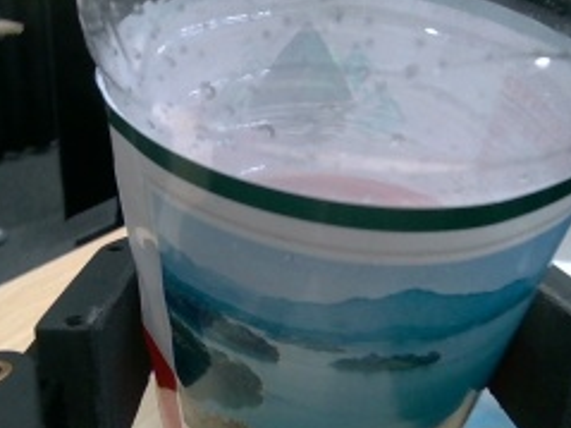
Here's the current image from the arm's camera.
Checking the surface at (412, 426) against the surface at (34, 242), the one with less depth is the surface at (412, 426).
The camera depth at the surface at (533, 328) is 8cm.
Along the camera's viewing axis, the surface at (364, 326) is 6cm out.
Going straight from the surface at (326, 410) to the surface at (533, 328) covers 4cm.
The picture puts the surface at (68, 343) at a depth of 7cm.
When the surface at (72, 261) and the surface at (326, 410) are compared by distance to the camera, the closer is the surface at (326, 410).
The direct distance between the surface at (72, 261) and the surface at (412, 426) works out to 58cm.
